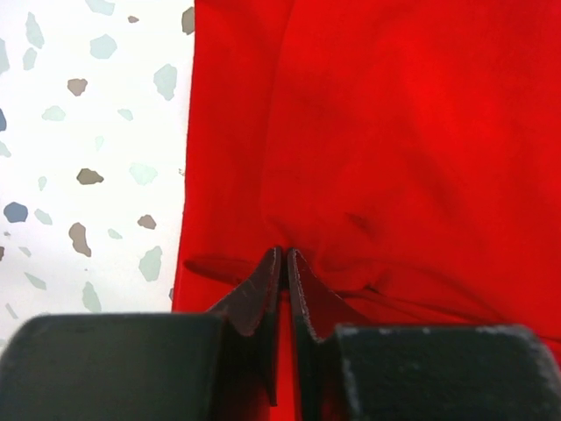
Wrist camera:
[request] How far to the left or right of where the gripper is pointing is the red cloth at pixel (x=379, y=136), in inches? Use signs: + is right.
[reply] +1.5
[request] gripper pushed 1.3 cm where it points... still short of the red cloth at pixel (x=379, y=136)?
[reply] yes
